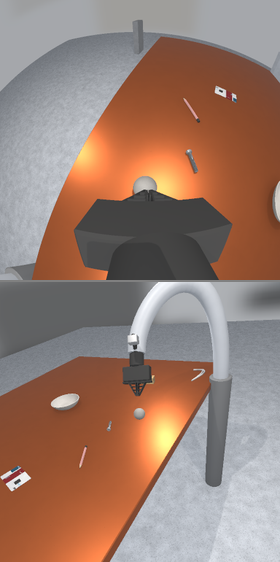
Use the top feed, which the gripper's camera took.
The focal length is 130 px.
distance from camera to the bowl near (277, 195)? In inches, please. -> Approximately 7.1 inches
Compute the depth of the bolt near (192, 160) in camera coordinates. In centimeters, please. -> Approximately 24.6 centimeters
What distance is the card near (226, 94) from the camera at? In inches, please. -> Approximately 14.9 inches
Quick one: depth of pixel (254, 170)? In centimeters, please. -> Approximately 22.9 centimeters
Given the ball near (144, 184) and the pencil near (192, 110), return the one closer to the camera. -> The ball
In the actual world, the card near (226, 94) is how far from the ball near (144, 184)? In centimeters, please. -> Approximately 41.4 centimeters
